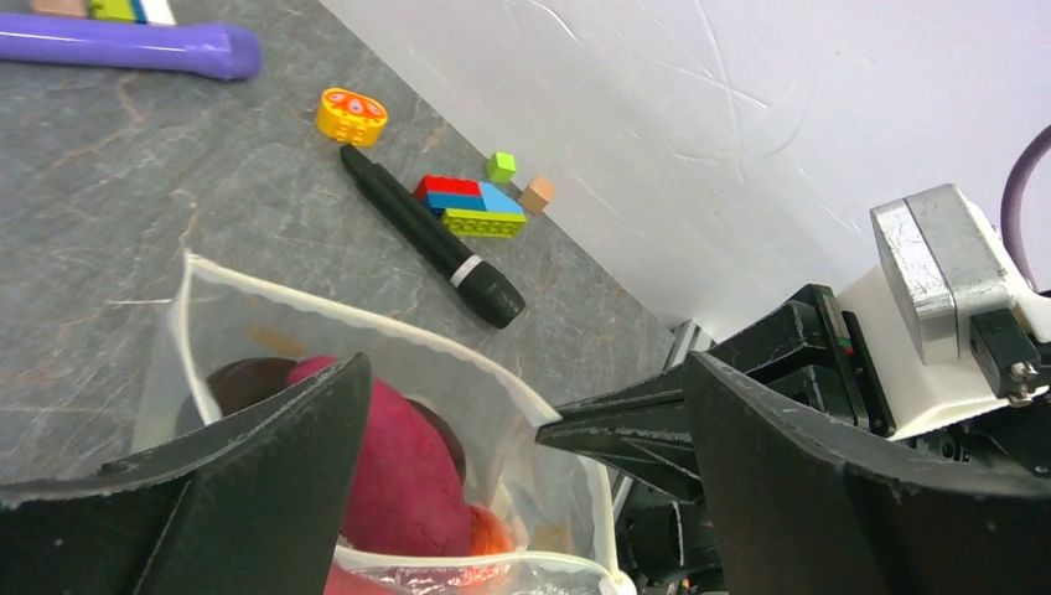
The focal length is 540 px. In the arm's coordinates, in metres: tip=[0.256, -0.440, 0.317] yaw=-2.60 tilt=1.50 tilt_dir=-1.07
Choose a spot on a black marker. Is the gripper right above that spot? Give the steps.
Black marker: pixel (435, 239)
Going straight down, the gripper lands at: (309, 545)
Offset right in the image ≈ 0.049 m
Offset up in the image ≈ 0.268 m
Image right, in the arm's axes = (cos(yaw), sin(yaw)) = (cos(-2.60), sin(-2.60)) = (-0.857, -0.516)
Image up, in the arm's axes = (-sin(yaw), cos(yaw)) = (0.516, -0.857)
Move = offset right × image right + offset up × image up = 0.049 × (-0.857, -0.516) + 0.268 × (0.516, -0.857) = (0.096, -0.255) m
Target = tip + move = (0.256, -0.440) + (0.096, -0.255) = (0.352, -0.695) m
Length of the move = √(0.096² + (-0.255)²) = 0.272 m
Lined up (within 0.02 m)? 0.272 ≥ 0.02, so no
